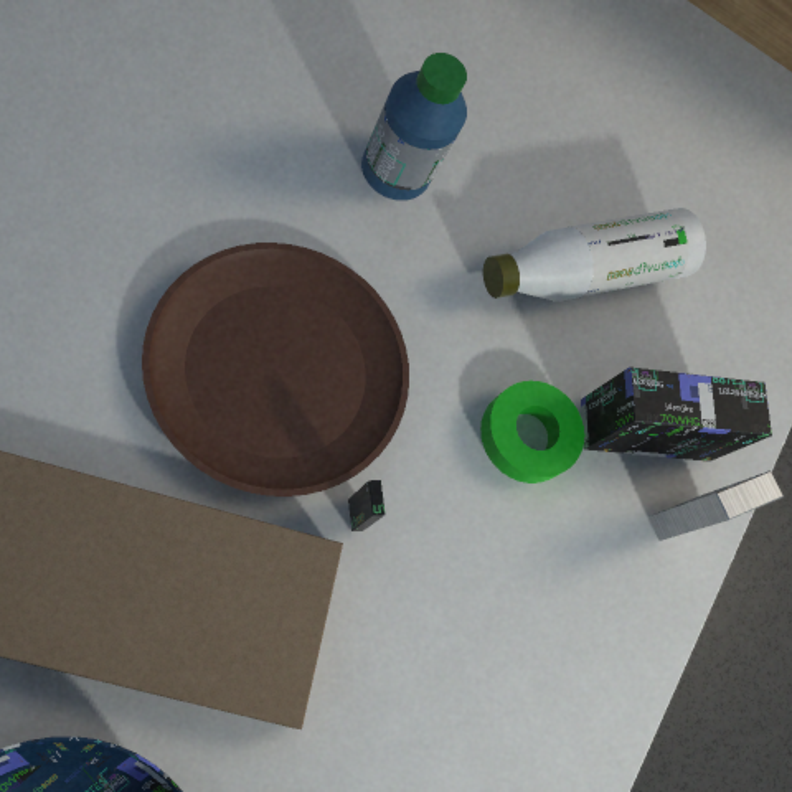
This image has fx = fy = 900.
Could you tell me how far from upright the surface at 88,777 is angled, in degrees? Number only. 51
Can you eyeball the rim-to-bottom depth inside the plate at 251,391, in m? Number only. 0.012
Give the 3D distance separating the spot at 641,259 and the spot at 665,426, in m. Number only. 0.133
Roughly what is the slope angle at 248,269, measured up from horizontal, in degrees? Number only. 24
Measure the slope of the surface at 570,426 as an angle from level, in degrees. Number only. 0
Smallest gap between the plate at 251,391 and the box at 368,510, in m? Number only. 0.010
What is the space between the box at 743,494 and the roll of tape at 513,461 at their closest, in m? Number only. 0.068
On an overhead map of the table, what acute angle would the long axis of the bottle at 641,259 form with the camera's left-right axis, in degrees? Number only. 18
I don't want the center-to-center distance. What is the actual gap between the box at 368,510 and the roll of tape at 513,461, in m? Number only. 0.098
